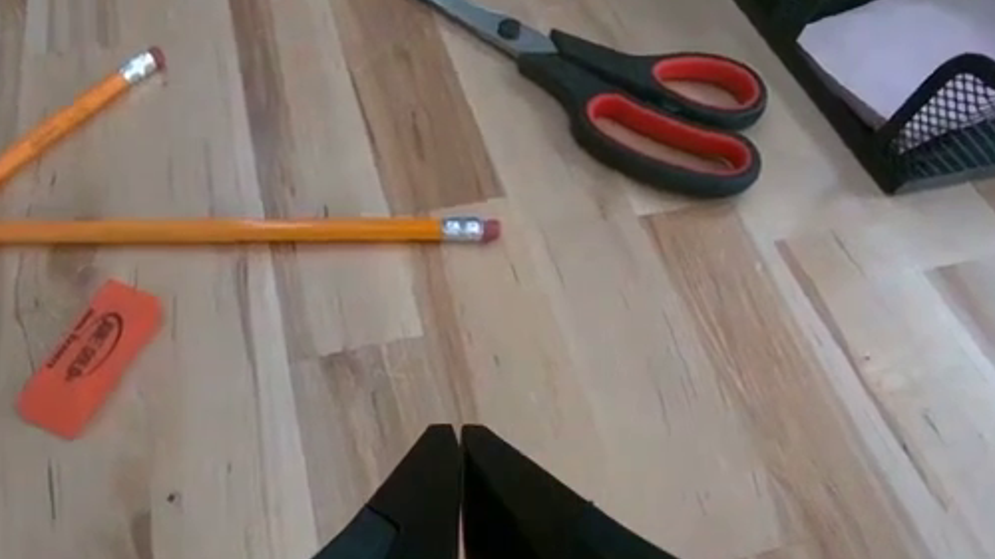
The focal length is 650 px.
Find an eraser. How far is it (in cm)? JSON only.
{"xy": [76, 378], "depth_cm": 19.1}
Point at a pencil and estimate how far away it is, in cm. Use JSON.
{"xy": [478, 229], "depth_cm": 22.0}
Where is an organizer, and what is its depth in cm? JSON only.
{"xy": [942, 146], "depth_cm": 22.9}
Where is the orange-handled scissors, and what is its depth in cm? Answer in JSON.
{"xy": [611, 86], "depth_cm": 25.2}
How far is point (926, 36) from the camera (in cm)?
25.6
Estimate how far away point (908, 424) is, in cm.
19.5
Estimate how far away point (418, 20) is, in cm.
28.1
